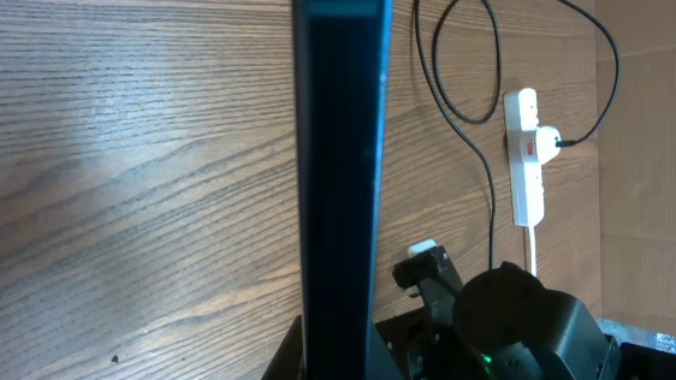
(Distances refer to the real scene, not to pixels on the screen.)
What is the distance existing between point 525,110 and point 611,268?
1.849 ft

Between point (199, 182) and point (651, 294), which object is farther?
point (651, 294)

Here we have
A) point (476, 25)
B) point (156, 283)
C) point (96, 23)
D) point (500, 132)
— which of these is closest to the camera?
point (96, 23)

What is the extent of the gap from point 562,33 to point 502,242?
1.342 feet

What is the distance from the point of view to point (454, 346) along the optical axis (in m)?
0.295

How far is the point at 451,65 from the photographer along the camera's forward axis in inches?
19.16

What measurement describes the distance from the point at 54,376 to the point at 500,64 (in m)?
0.602

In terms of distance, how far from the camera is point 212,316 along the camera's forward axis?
299mm

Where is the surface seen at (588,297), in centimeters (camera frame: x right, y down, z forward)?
(55.5, 23.8, 85.2)

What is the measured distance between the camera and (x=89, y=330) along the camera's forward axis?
24.6cm

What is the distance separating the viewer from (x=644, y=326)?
86.2 centimetres

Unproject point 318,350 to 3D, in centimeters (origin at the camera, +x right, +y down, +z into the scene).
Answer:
(-0.3, 2.5, 6.1)

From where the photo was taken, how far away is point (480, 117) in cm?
53.5

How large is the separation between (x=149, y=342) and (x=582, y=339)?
272mm

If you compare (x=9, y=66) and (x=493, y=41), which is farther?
(x=493, y=41)

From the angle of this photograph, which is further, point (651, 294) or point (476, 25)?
point (651, 294)

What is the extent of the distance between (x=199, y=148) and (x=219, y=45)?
80 mm

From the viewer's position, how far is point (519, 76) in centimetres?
60.2

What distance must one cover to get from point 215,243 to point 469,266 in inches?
14.37

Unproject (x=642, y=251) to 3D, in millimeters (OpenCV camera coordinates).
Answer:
(657, 133, 830)

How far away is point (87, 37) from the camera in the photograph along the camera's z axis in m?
0.242

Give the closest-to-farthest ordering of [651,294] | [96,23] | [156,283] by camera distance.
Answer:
[96,23]
[156,283]
[651,294]

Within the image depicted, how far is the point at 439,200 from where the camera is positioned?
48.1 cm
